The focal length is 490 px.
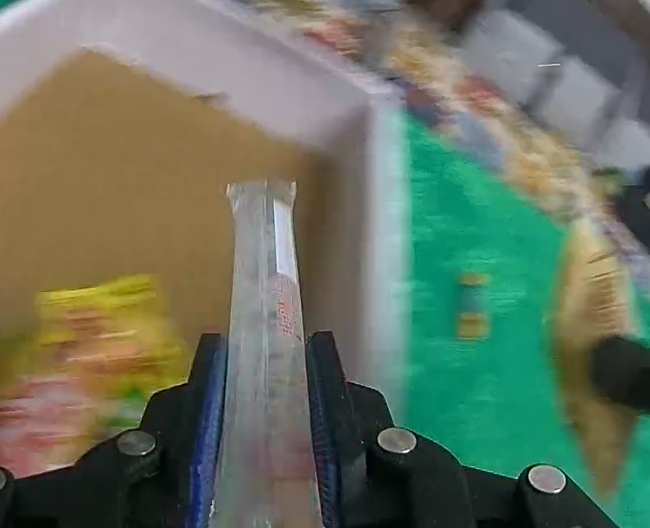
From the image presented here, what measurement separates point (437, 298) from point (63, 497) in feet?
1.485

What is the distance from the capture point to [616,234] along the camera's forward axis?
1.221 metres

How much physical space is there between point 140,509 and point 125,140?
385 mm

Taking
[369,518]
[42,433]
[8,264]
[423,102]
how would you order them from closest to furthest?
[369,518] → [42,433] → [8,264] → [423,102]

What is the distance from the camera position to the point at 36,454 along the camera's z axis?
0.199 meters

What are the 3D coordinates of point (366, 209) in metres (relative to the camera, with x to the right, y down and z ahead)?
(0.031, -0.040, 0.362)

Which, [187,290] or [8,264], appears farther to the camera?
[187,290]

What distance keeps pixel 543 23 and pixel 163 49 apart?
1.232 meters

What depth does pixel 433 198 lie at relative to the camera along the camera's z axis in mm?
604

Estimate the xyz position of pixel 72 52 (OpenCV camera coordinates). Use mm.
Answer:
(-247, -208, 409)

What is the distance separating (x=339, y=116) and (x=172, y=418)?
437mm

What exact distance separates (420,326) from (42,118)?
386 mm

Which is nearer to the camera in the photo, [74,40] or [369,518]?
[369,518]

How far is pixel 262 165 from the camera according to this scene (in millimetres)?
472

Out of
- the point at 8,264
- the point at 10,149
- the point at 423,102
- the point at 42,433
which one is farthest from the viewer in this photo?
the point at 423,102

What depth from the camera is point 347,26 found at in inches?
40.95

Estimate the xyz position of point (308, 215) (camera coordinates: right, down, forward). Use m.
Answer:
(-0.015, -0.045, 0.462)

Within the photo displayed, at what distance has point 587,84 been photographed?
131.4 cm

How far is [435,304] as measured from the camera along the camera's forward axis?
0.482 m

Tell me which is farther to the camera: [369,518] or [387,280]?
[387,280]

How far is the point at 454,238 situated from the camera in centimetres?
57.6

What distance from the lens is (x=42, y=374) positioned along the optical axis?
225 millimetres

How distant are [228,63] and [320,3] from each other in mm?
735
